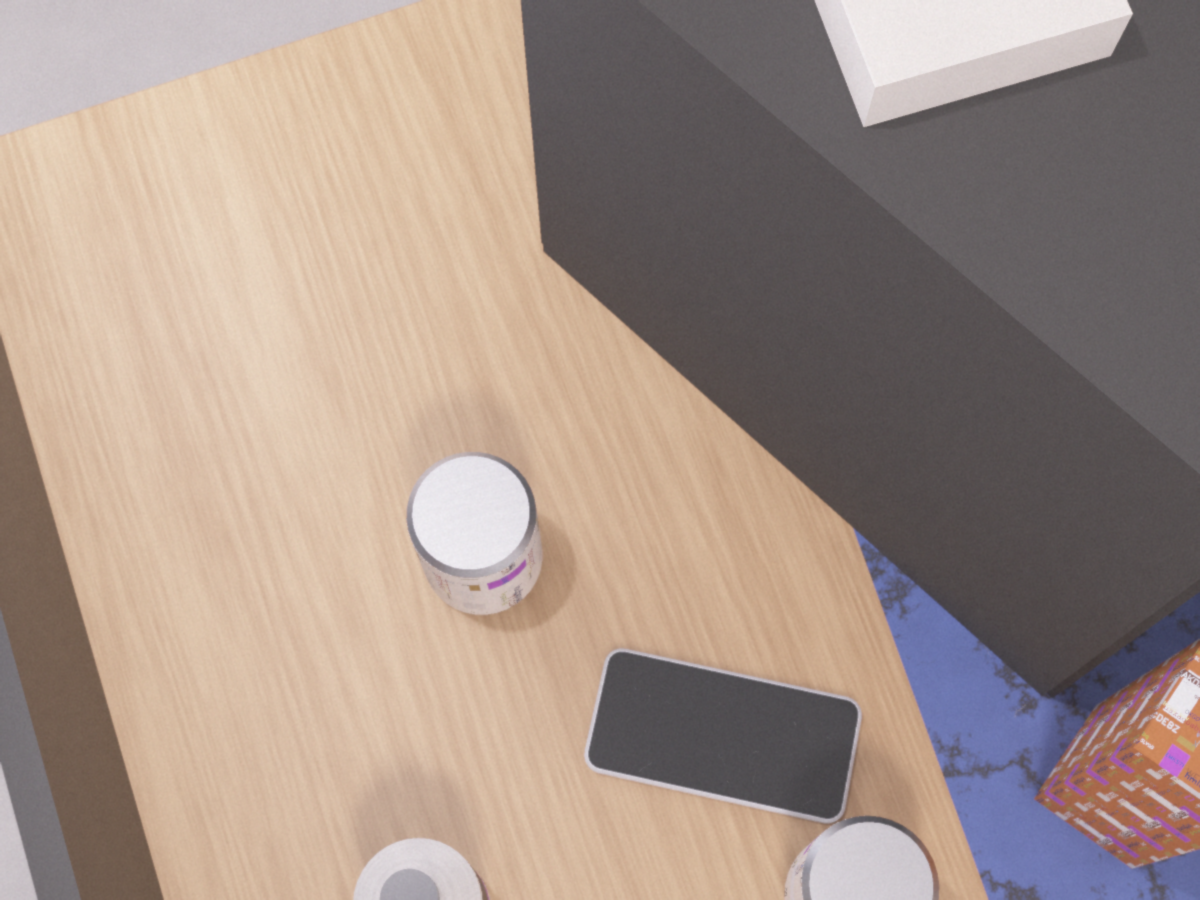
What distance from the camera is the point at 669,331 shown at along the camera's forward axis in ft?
3.823

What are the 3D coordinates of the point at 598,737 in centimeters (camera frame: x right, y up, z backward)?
(-0.1, -17.2, -114.3)

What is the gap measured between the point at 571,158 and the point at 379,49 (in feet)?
0.929

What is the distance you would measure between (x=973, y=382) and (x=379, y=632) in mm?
450

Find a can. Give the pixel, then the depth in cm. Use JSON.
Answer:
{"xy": [476, 532], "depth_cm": 107.5}

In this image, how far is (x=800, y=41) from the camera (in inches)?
32.55

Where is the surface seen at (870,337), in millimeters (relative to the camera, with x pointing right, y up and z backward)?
(131, 55, -926)

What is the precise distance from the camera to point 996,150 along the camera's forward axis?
812 millimetres

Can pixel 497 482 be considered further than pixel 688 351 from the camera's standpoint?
No

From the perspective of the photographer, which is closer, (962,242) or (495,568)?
(962,242)

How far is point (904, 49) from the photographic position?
78.3 centimetres

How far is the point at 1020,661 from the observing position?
3.729 feet

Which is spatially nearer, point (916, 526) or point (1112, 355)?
point (1112, 355)

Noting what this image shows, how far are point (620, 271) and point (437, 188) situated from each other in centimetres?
17.3

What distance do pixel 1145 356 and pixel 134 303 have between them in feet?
2.272

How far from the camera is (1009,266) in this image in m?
0.796

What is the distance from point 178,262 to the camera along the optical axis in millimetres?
1241

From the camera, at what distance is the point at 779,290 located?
971 mm
